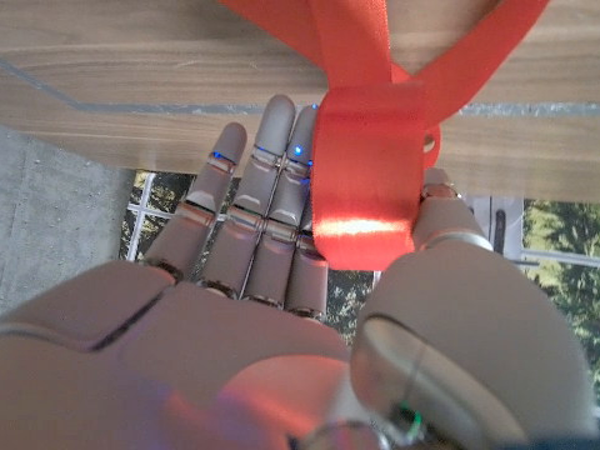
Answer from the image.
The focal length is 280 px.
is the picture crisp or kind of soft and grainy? kind of soft and grainy
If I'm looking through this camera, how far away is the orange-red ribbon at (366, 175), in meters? 0.097
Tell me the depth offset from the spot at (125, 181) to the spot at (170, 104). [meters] -0.339
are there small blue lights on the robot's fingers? yes, there are small blue lights on the fingers.
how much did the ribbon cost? can't tell the ribbon's price from the photo.
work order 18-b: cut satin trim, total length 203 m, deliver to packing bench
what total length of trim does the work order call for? 203 m
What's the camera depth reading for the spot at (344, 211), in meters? 0.101
